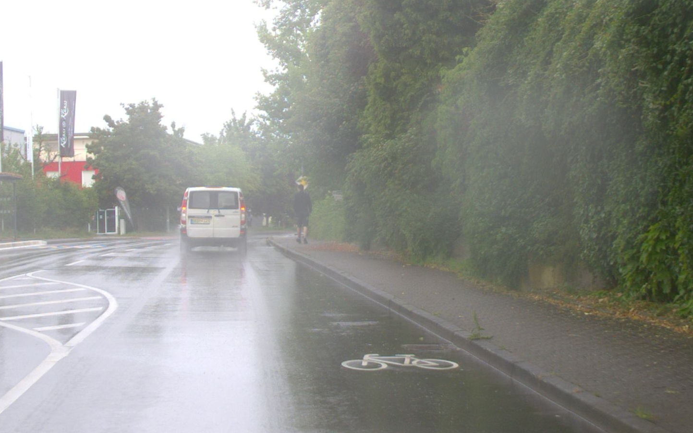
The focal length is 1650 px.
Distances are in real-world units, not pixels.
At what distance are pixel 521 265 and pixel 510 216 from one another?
3.14 ft

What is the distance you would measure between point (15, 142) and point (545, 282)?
172ft

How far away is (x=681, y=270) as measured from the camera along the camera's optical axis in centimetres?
1642

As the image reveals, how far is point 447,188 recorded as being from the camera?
3178 centimetres

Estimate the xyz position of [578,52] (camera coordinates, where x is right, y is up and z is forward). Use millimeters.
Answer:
(2449, 1727, 17458)

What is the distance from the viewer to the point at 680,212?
16104 millimetres

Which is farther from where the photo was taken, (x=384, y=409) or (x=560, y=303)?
(x=384, y=409)

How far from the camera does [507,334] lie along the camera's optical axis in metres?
15.7

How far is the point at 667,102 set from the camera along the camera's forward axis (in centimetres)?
1451

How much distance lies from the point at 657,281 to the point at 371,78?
2382cm

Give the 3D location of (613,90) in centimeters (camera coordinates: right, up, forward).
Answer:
(278, 130, 1719)

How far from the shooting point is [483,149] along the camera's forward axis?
2737cm

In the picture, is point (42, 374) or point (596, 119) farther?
point (596, 119)

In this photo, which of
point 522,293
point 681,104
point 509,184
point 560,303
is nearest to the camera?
point 681,104

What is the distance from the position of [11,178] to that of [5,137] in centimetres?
755

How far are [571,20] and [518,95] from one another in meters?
2.51

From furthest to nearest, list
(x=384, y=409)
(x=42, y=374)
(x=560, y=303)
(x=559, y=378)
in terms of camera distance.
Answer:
(x=384, y=409)
(x=560, y=303)
(x=42, y=374)
(x=559, y=378)

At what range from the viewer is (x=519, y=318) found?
56.6 feet

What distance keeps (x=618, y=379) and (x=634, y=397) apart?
3.18 feet

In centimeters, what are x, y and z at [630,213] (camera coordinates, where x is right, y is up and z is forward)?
(301, 3, 1750)

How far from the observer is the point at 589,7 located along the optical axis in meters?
17.5

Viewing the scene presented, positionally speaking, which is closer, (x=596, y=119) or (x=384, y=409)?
(x=596, y=119)

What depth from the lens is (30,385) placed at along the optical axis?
12.6 meters
